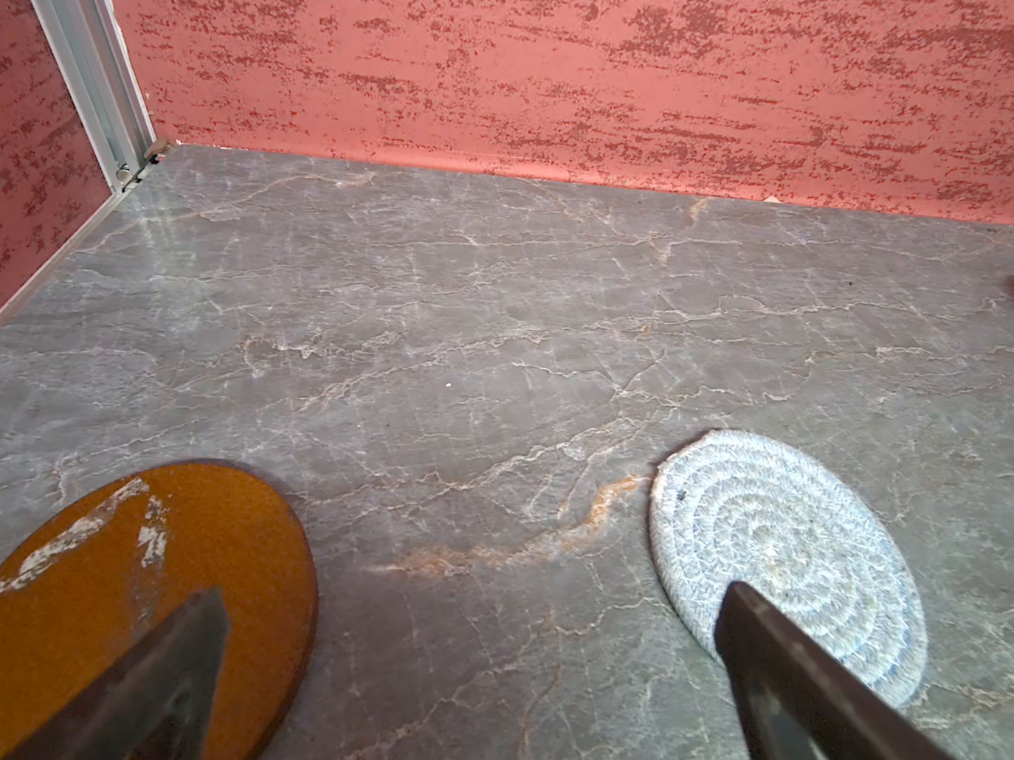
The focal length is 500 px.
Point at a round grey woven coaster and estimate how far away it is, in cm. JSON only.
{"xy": [753, 518], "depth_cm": 21.6}
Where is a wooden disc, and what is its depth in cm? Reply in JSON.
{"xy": [178, 530], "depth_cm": 18.6}
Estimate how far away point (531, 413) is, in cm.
24.9
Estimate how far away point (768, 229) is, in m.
0.39
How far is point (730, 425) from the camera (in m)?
0.26
